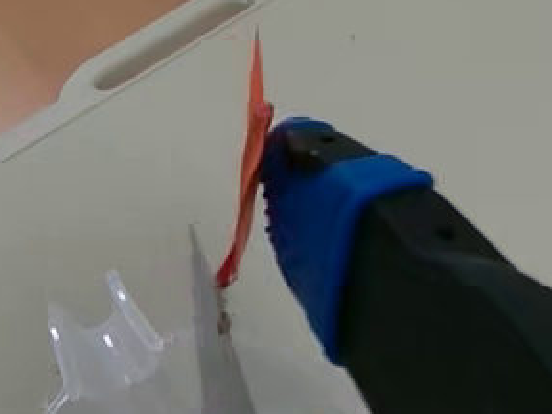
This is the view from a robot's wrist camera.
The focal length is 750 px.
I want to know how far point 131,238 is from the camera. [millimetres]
about 336 millimetres
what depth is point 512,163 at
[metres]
about 0.335 metres
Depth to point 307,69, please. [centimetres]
about 38.0 centimetres
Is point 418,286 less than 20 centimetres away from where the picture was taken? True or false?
true
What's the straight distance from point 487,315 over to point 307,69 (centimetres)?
about 30.6 centimetres
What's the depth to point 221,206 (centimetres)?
about 34.1 centimetres
